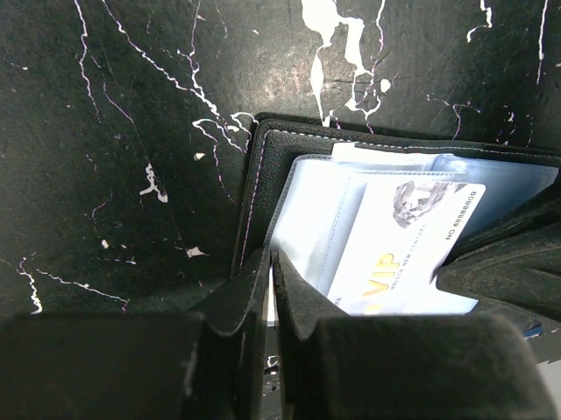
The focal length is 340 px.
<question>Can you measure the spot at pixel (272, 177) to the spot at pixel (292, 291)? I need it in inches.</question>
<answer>1.9 inches</answer>
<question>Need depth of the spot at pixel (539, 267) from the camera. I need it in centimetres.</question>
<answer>13.3 centimetres</answer>
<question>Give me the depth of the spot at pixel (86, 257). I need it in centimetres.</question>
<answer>13.1 centimetres</answer>
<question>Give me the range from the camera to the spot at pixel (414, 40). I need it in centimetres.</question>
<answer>11.9 centimetres</answer>
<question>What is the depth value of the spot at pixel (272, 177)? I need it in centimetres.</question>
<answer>12.8 centimetres</answer>
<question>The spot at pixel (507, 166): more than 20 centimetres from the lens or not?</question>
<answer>No</answer>
